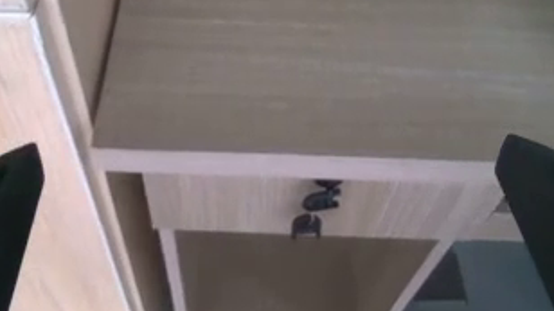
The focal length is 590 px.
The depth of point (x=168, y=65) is 17.8 in.
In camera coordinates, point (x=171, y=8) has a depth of 19.2 in.
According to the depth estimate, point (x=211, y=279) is 37.8 in from the camera.
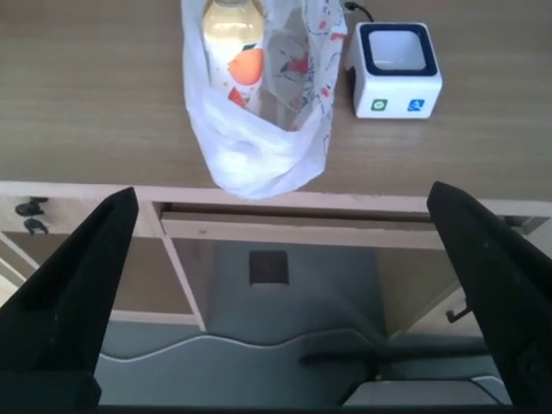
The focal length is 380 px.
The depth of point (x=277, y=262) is 44.3 in.
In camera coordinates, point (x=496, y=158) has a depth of 18.3 in.
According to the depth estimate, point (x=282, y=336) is 39.8 in from the camera.
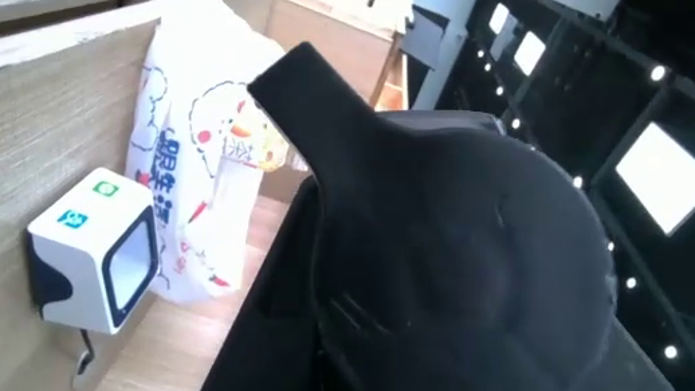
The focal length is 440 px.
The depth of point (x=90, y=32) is 13.1 in.
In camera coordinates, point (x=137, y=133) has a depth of 16.8 in.
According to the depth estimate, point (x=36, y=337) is 16.7 in from the camera.
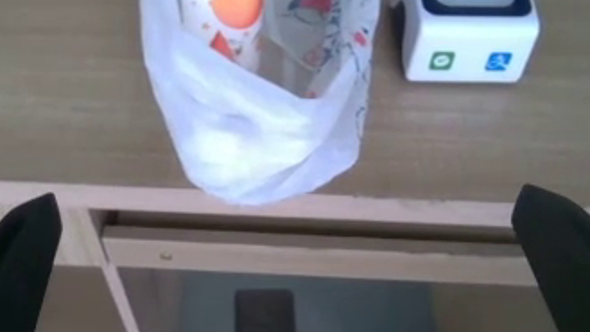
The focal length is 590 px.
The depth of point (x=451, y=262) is 20.6 in.
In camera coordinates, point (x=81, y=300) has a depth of 37.6 in.
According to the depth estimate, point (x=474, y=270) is 20.9 in from the camera.
